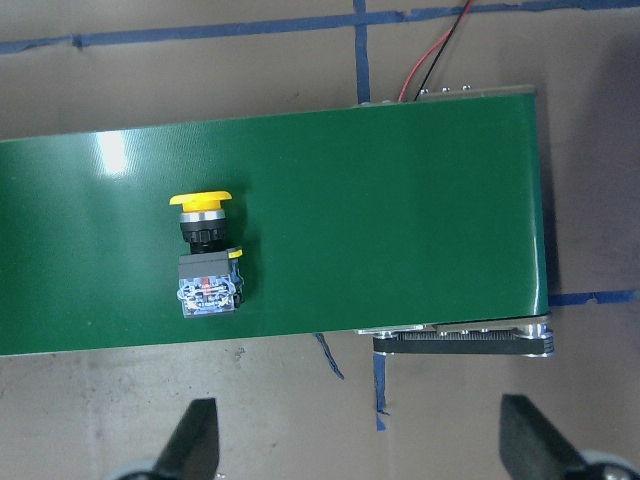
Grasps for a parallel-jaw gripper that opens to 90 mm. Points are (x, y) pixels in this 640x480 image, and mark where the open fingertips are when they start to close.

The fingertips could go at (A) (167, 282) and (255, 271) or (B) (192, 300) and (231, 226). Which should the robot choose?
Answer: A

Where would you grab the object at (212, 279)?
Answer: [[172, 262], [246, 246]]

